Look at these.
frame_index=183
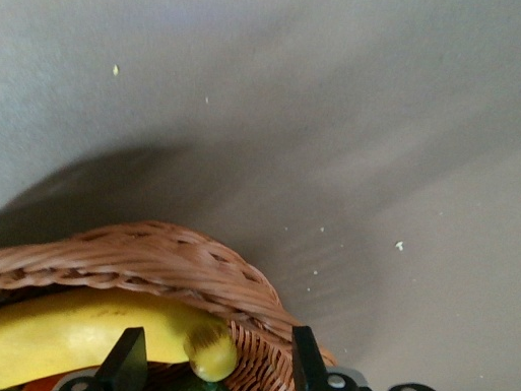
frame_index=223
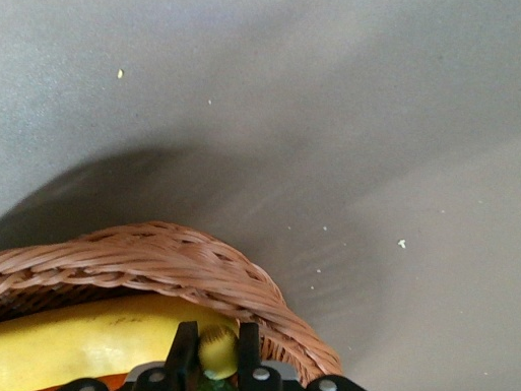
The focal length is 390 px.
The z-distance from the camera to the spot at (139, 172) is 0.20 m.
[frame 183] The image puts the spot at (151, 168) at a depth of 0.19 m.
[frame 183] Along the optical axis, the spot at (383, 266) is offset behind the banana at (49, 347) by 0.05 m.
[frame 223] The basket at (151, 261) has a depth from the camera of 0.16 m.
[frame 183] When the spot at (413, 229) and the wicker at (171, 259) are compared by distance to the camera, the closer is the wicker at (171, 259).
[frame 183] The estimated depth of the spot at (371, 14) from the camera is 0.16 m.
